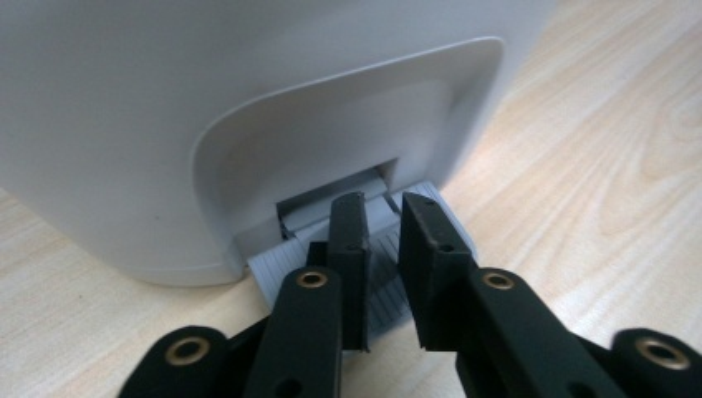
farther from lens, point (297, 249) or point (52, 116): point (297, 249)
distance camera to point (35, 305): 4.4 inches
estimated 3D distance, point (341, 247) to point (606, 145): 6.2 inches
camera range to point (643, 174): 6.2 inches
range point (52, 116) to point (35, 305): 3.7 inches
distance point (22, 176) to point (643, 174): 8.2 inches
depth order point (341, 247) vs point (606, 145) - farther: point (606, 145)
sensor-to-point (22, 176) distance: 2.4 inches
